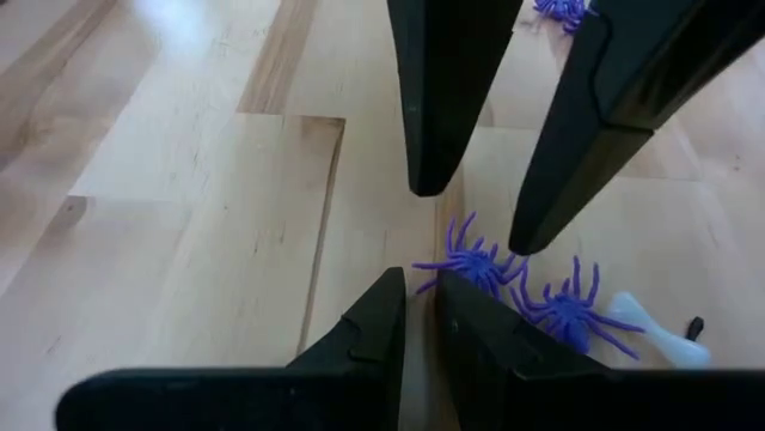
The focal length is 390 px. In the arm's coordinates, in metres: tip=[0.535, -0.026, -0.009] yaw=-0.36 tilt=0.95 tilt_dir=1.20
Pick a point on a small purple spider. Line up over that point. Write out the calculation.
Small purple spider: pixel (479, 263)
Spot straight below the gripper: (421, 289)
Gap right in the image ~ 0.017 m
Gap up in the image ~ 0.006 m
Image right, in the arm's axes = (cos(yaw), sin(yaw)) = (cos(-0.36), sin(-0.36)) = (0.936, -0.352)
Image up, in the arm's axes = (-sin(yaw), cos(yaw)) = (0.352, 0.936)
Move = gap right * image right + gap up * image up = 0.017 * (0.936, -0.352) + 0.006 * (0.352, 0.936) = (0.018, 0.000) m
New position = tip + move = (0.535, -0.026) + (0.018, 0.000) = (0.553, -0.026) m
Distance to move = sqrt(0.018**2 + 0.000**2) = 0.018 m
Lined up already (within 0.02 m)? 0.018 < 0.02, so yes
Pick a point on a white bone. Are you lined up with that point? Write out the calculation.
White bone: pixel (658, 335)
Spot straight below the gripper: (421, 289)
Gap right in the image ~ 0.062 m
Gap up in the image ~ -0.014 m
Image right, in the arm's axes = (cos(yaw), sin(yaw)) = (cos(-0.36), sin(-0.36)) = (0.936, -0.352)
Image up, in the arm's axes = (-sin(yaw), cos(yaw)) = (0.352, 0.936)
Move = gap right * image right + gap up * image up = 0.062 * (0.936, -0.352) + (-0.014) * (0.352, 0.936) = (0.053, -0.035) m
New position = tip + move = (0.535, -0.026) + (0.053, -0.035) = (0.588, -0.061) m
Distance to move = sqrt(0.053**2 + (-0.035)**2) = 0.064 m
Lined up (within 0.02 m)? 0.064 >= 0.02, so no
